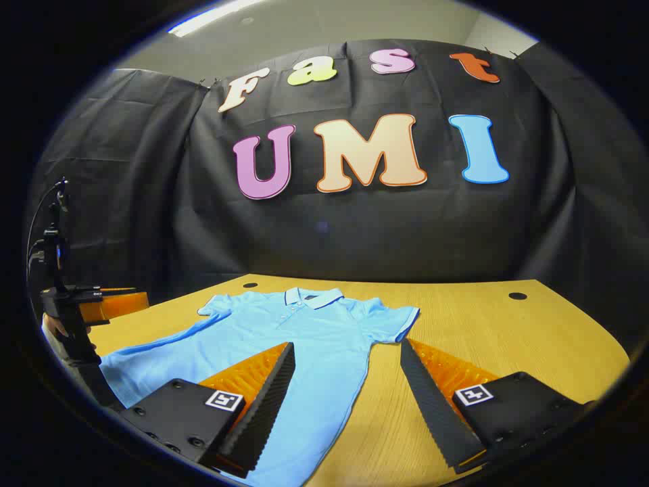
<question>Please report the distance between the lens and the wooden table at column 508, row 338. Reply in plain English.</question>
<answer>Maybe 25.0 cm.</answer>
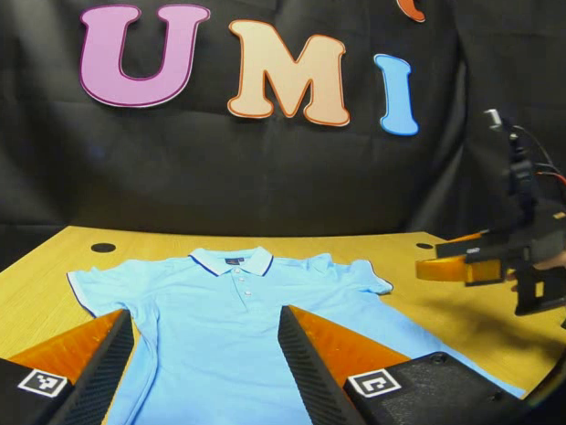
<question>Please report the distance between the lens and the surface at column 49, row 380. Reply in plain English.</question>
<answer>Maybe 5.4 cm.</answer>
